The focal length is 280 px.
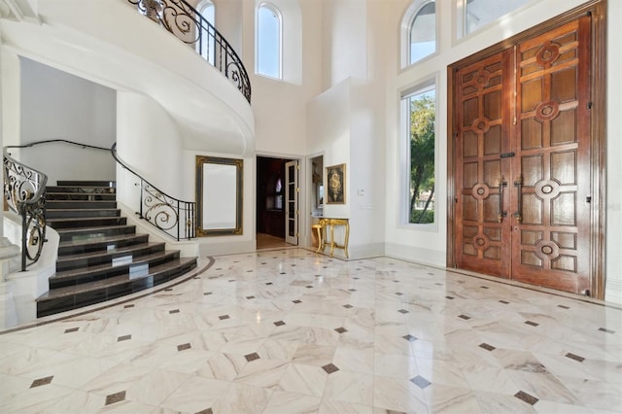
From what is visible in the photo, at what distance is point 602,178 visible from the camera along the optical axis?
142 inches

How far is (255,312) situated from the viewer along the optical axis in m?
3.22

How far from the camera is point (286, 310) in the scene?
3.28 metres

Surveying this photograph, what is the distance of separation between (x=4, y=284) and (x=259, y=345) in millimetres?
2538

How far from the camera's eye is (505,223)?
15.1ft

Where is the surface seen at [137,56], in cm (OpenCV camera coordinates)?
(-229, -198, 374)

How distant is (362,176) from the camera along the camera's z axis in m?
6.45

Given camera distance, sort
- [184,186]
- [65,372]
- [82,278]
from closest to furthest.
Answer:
[65,372]
[82,278]
[184,186]

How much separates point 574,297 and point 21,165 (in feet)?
23.8

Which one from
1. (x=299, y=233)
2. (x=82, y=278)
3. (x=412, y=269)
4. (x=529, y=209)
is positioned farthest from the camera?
(x=299, y=233)

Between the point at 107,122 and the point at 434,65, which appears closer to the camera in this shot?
the point at 434,65

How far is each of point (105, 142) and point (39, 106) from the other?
1.37 metres

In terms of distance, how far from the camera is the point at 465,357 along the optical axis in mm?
2250

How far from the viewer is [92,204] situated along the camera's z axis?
217 inches

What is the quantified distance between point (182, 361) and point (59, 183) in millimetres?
6505

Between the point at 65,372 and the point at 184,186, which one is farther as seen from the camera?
the point at 184,186

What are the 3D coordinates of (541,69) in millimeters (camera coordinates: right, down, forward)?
(3410, -2032, 4184)

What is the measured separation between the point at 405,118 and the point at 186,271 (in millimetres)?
5642

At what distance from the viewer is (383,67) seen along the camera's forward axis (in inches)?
267

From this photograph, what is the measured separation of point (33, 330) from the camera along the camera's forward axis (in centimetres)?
267

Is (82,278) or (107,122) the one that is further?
(107,122)

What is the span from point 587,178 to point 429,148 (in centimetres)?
272

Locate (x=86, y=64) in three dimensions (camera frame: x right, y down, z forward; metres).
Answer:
(-3.07, -1.95, 3.88)
